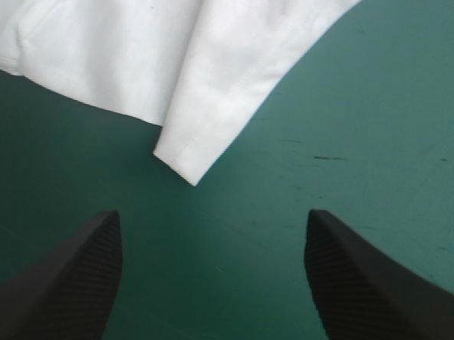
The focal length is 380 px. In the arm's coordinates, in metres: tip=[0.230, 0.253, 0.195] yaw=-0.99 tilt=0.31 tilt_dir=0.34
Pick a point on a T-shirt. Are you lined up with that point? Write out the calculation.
T-shirt: at (191, 159)
Where the gripper would land: (195, 180)
Error right in the image ≈ -0.002 m
Error up in the image ≈ 0.013 m
Image right, in the arm's axes = (cos(yaw), sin(yaw)) = (cos(-0.99), sin(-0.99)) = (0.549, -0.836)
Image up, in the arm's axes = (-sin(yaw), cos(yaw)) = (0.836, 0.549)
Move = error right × image right + error up × image up = -0.002 × (0.549, -0.836) + 0.013 × (0.836, 0.549) = (0.010, 0.009) m
Goal = tip + move = (0.230, 0.253) + (0.010, 0.009) = (0.240, 0.262) m
Length of the move = √(0.010² + 0.009²) = 0.013 m
Lined up (within 0.02 m)? 0.013 < 0.02, so yes
